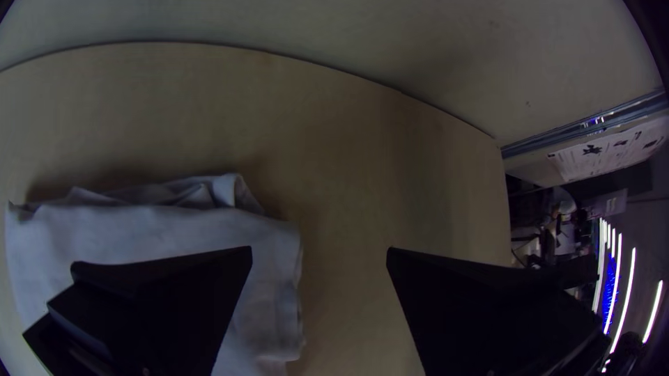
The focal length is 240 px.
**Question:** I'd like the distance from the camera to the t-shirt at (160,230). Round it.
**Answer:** 17cm

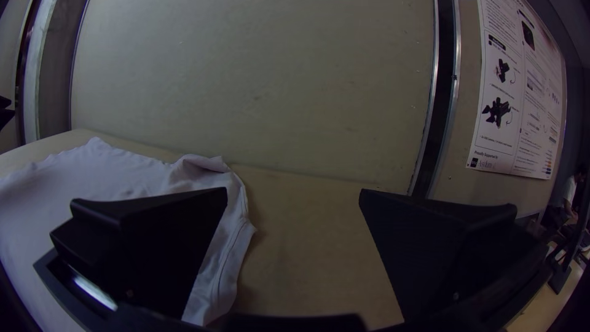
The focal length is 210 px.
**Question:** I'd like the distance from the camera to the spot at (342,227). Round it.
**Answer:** 33cm

